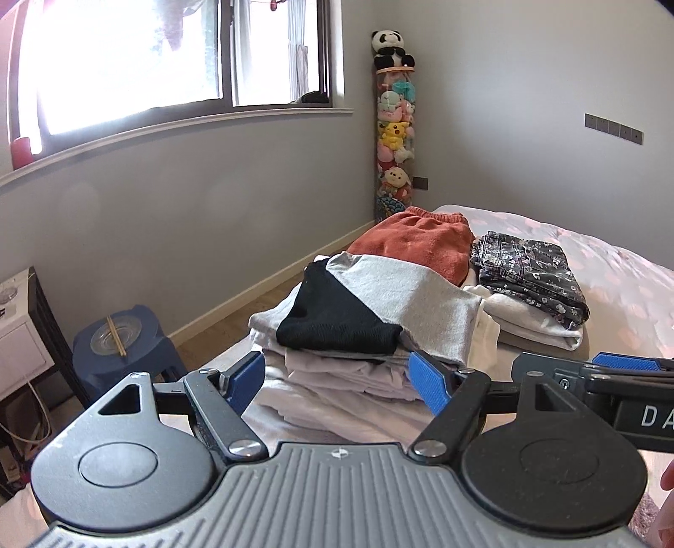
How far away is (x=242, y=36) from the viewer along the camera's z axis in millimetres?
1129

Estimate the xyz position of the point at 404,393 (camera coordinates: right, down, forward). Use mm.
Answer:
(73, 125, 328)

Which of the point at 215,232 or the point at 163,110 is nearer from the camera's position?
the point at 163,110

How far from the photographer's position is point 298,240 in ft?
5.667

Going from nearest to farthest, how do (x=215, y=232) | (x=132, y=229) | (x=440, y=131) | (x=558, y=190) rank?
1. (x=132, y=229)
2. (x=215, y=232)
3. (x=558, y=190)
4. (x=440, y=131)

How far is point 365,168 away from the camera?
2051 mm

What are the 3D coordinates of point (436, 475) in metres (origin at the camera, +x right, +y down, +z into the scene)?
(0.019, 0.038, 0.051)

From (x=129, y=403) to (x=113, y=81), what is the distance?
131.2cm

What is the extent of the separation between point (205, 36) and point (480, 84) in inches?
64.56

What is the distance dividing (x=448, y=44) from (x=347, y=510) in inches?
92.18

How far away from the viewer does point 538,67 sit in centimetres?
130.0

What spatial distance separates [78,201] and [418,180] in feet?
6.863

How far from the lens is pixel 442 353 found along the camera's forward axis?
1.097 feet

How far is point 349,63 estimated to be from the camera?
161.9 cm

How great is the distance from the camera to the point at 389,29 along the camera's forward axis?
171.5 centimetres

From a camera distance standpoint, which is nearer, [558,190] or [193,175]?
[193,175]

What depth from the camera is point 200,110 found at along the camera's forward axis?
1094 mm

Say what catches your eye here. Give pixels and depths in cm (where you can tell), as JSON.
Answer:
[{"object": "blue stool", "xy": [145, 355], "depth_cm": 56.6}, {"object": "orange garment", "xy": [417, 245], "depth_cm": 60.6}, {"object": "white cabinet", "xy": [21, 333]}]
